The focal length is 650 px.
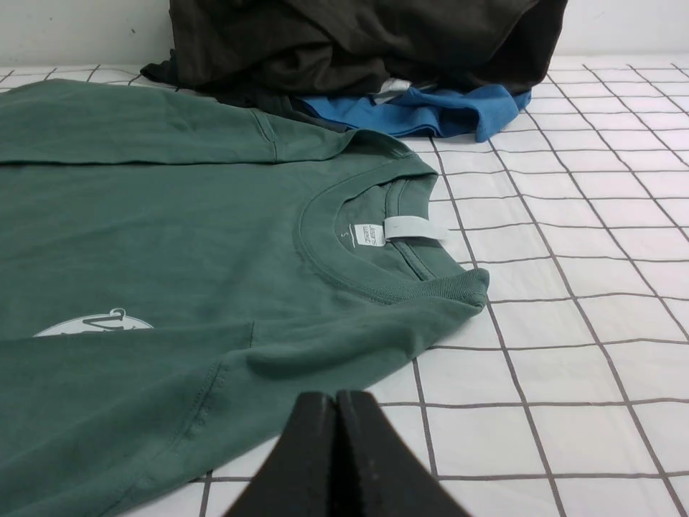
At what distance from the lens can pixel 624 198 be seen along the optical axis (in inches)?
19.18

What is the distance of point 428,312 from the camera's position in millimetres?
355

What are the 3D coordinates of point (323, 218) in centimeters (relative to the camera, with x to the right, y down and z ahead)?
(-1.5, -2.8, 45.1)

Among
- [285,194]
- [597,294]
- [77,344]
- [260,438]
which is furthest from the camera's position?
[285,194]

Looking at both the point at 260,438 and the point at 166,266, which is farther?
the point at 166,266

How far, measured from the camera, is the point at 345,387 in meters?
0.320

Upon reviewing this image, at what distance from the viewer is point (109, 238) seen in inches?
16.77

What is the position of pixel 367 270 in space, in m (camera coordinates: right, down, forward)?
(0.014, 0.007, 0.401)

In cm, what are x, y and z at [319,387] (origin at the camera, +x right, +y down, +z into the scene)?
(-1.3, 6.3, 31.8)

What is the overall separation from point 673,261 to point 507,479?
21.7 cm

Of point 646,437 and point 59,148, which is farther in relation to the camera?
point 59,148

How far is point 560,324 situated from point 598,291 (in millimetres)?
44

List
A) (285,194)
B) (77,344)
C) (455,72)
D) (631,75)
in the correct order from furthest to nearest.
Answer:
1. (631,75)
2. (455,72)
3. (285,194)
4. (77,344)

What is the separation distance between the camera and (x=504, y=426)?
0.997 ft

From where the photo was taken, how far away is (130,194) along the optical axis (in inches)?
18.69

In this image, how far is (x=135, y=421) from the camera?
0.297m

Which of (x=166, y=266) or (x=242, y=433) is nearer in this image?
(x=242, y=433)

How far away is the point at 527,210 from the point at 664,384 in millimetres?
173

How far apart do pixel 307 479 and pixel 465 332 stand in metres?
0.284

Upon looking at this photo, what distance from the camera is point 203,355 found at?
0.336m

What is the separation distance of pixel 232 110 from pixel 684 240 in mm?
362

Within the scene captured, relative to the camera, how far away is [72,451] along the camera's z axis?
283 mm

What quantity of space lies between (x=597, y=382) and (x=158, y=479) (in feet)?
0.702
